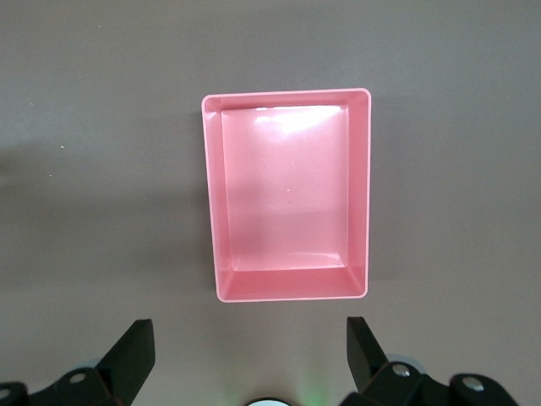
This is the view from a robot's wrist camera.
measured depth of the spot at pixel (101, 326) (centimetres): 65.1
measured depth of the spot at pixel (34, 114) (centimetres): 56.5
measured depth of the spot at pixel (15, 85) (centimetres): 55.6
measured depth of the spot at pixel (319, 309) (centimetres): 63.4
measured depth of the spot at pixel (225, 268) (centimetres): 57.1
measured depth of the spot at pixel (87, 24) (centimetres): 53.3
